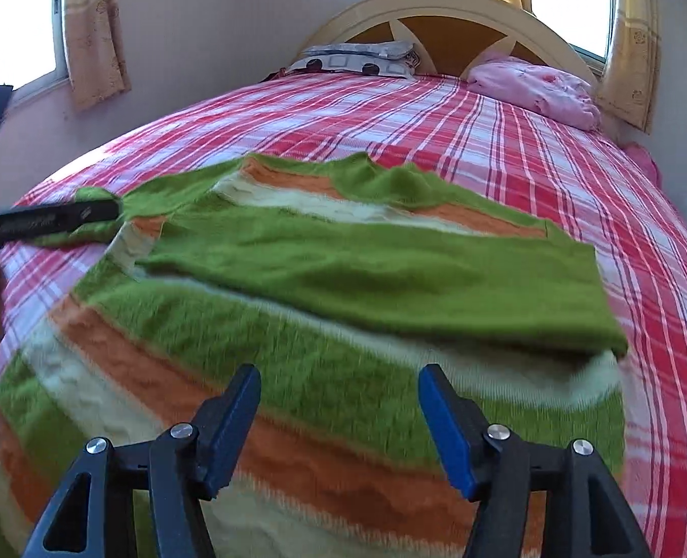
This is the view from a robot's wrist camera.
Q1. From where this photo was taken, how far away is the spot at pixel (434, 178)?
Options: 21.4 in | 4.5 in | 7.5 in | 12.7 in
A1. 12.7 in

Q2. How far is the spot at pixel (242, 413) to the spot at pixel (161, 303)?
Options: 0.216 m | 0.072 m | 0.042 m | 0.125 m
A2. 0.125 m

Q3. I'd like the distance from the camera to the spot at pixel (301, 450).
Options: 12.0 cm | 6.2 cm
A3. 12.0 cm

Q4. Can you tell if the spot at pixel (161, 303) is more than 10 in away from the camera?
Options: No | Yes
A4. No

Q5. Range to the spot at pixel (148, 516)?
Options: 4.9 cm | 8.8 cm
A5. 8.8 cm

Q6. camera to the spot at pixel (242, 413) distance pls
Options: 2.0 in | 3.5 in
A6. 3.5 in

